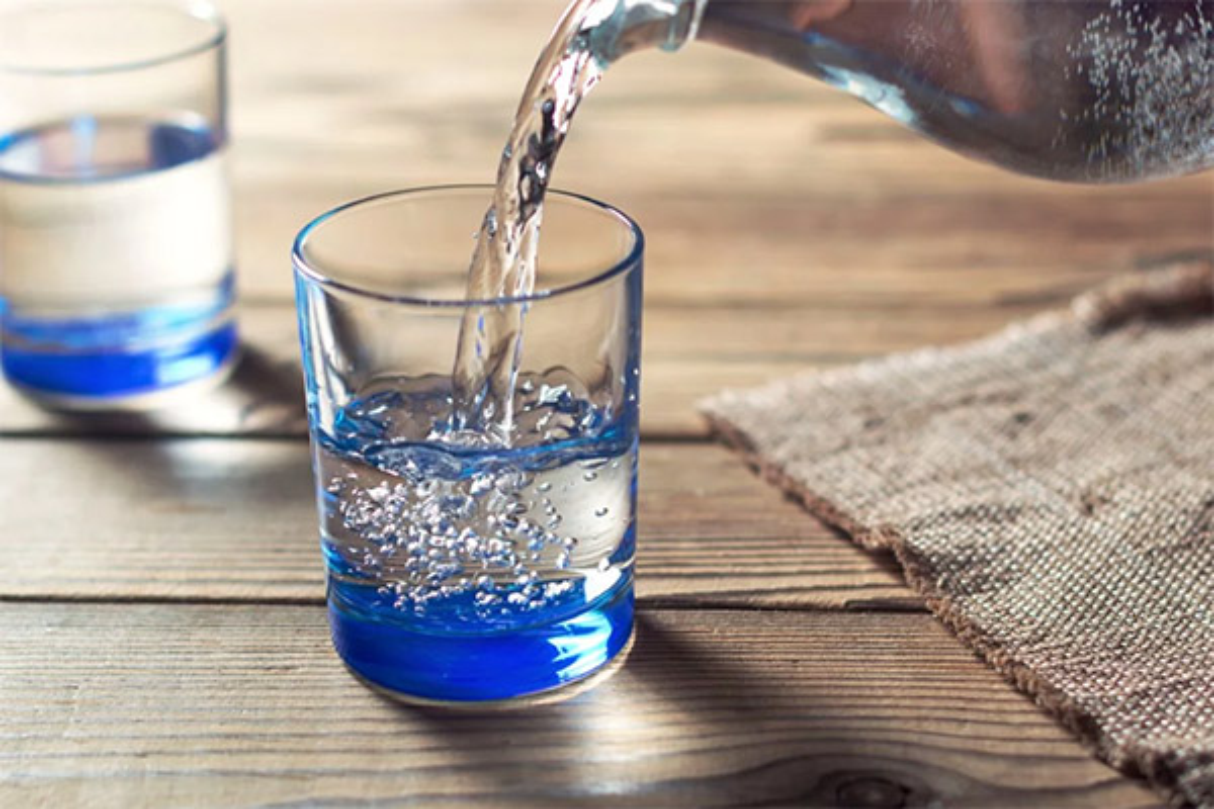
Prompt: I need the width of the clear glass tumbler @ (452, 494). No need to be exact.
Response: 70 millimeters.

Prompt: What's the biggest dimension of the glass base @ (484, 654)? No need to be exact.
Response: 62 millimeters.

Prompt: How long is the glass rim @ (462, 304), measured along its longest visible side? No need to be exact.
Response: 75 millimeters.

